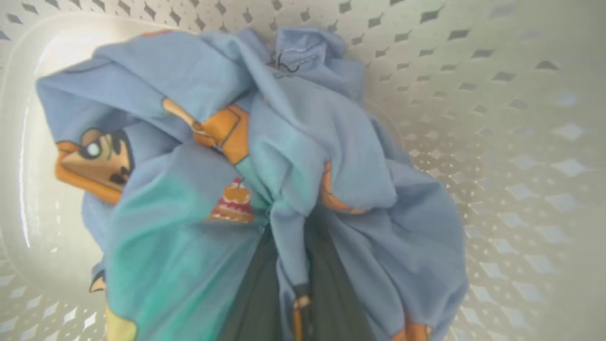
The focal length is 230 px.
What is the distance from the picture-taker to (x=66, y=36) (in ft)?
0.373

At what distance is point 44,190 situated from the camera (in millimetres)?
134

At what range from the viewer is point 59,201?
0.136 metres

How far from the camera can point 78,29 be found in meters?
0.112

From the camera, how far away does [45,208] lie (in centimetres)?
13.5

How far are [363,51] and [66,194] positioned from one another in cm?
18.9

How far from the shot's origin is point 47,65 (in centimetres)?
11.9

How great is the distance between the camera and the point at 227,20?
10.1 centimetres

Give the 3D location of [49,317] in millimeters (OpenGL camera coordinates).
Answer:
(-154, -92, -130)

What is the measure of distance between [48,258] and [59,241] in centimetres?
1.4

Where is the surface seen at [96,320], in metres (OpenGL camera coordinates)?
(-0.132, -0.099, -0.141)

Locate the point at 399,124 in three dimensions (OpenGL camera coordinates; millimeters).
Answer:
(56, 24, -134)

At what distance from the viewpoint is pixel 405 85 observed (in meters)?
0.110

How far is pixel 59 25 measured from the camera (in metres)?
0.109
